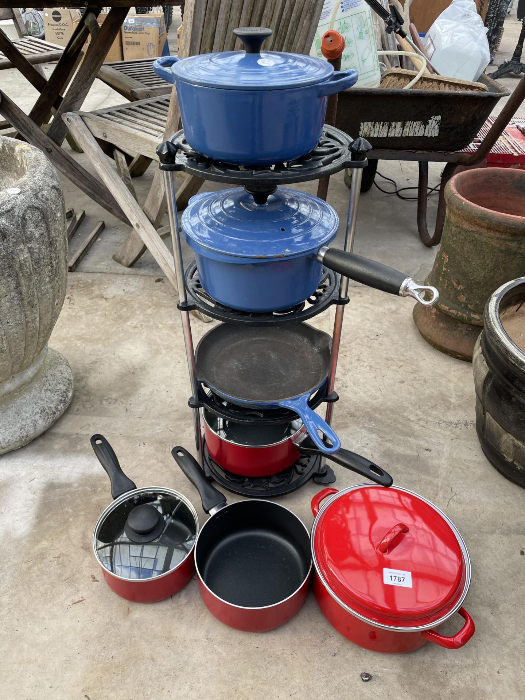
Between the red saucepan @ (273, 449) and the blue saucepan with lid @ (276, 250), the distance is 41.1 cm.
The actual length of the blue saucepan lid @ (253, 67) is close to 19.3 cm.
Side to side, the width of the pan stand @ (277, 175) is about 24.0 cm.
